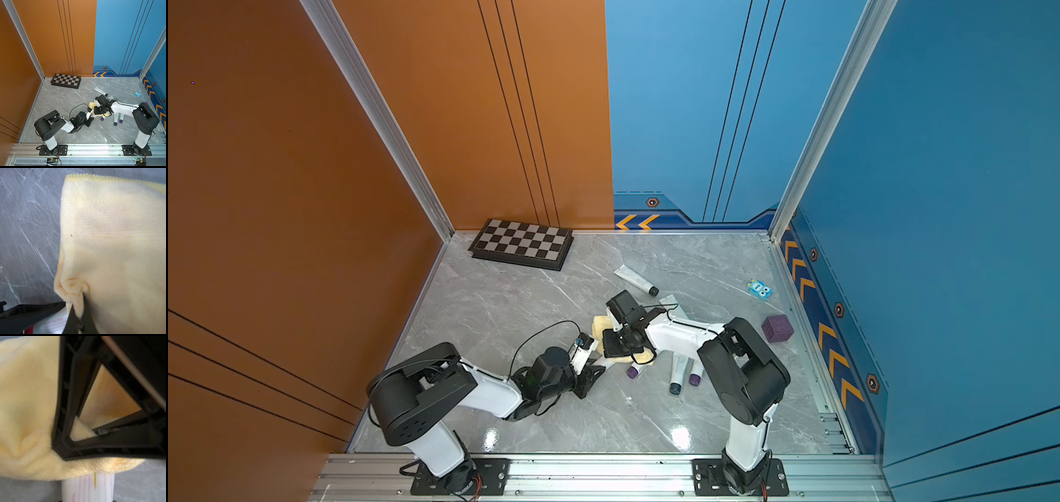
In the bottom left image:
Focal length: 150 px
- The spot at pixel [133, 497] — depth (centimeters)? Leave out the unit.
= 10.8
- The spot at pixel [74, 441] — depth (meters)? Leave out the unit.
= 0.089
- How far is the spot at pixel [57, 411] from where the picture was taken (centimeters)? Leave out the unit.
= 7.4
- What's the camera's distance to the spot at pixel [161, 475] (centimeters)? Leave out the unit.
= 12.1
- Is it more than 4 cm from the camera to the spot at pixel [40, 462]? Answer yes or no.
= Yes.
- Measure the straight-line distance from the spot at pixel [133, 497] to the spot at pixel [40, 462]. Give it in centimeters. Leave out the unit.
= 7.1
